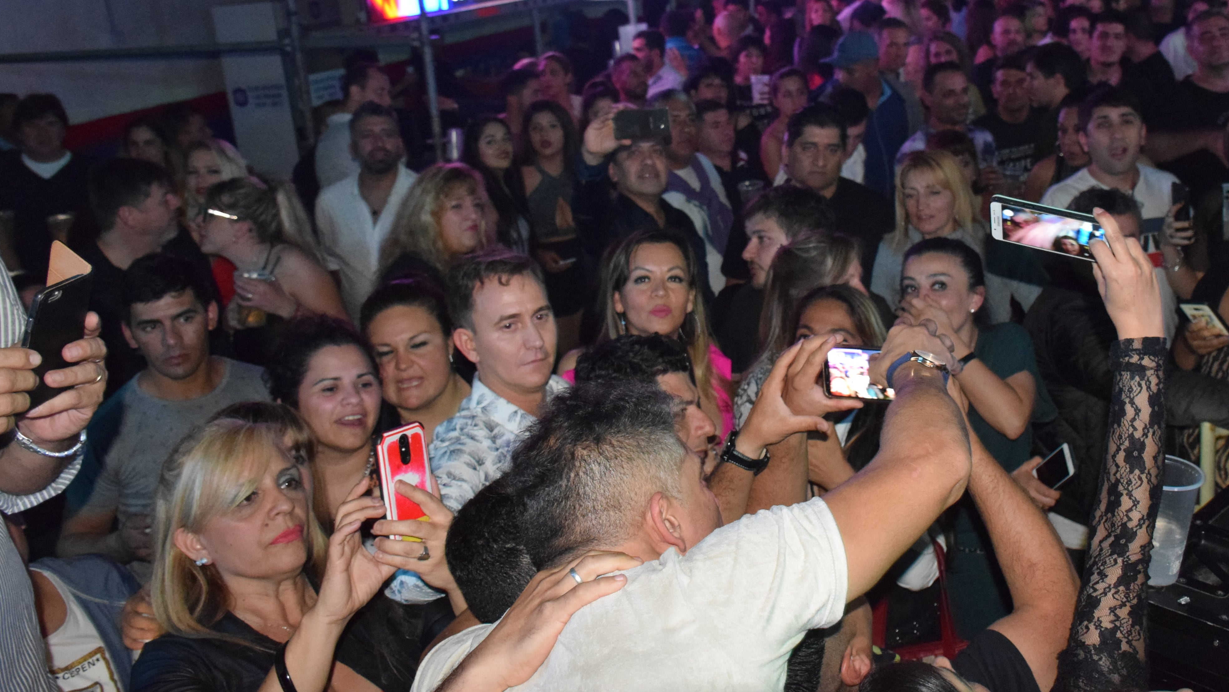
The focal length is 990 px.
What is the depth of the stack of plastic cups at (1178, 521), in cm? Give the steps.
Endpoints: (1186, 460), (1166, 585)
True size ≈ 22.0 cm
Size in pixels = sqrt((1186 - 1166)^2 + (585 - 460)^2) = 127 px
Depth = focal length * true size / size in pixels = 990 * 22.0 / 127 = 171.5 cm
